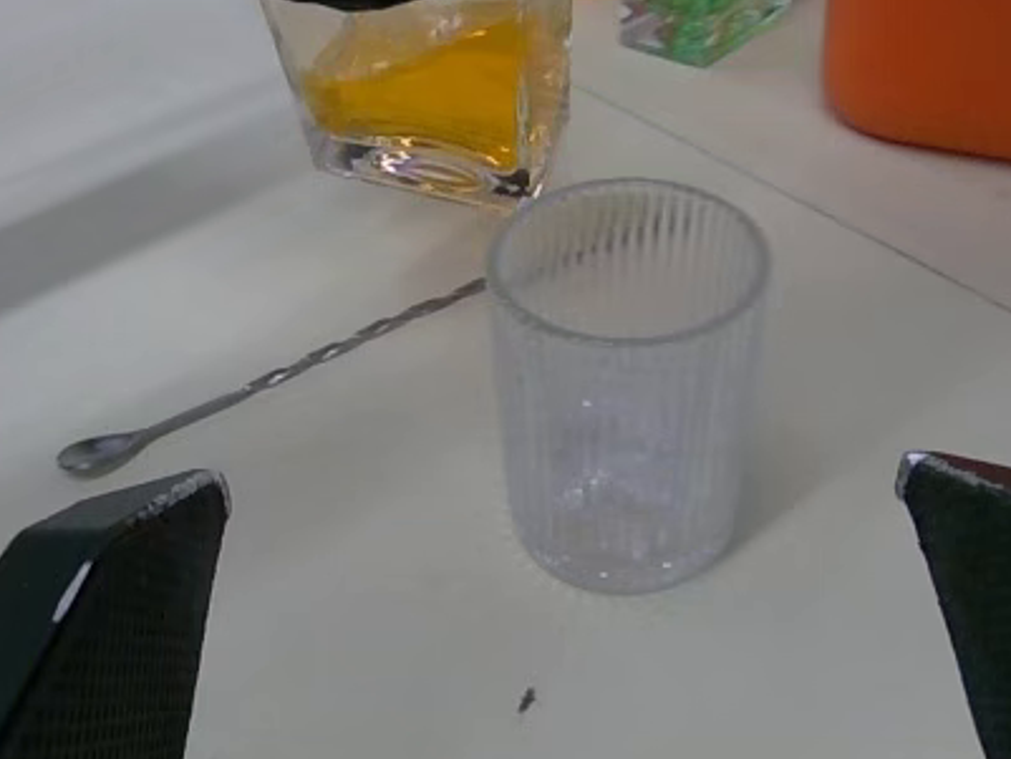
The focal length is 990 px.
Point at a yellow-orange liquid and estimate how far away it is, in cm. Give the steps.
Pixel: (407, 69)
Opposite edges: (325, 48), (557, 98)
Apparent size = sqrt((557 - 325)^2 + (98 - 48)^2) = 237 px
Actual size: about 8.4 cm
Distance = focal length * actual size / apparent size = 990 * 8.4 / 237 = 35.1 cm
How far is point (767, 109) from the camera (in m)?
0.46
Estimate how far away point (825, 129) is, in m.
0.45
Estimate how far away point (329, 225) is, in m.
0.42
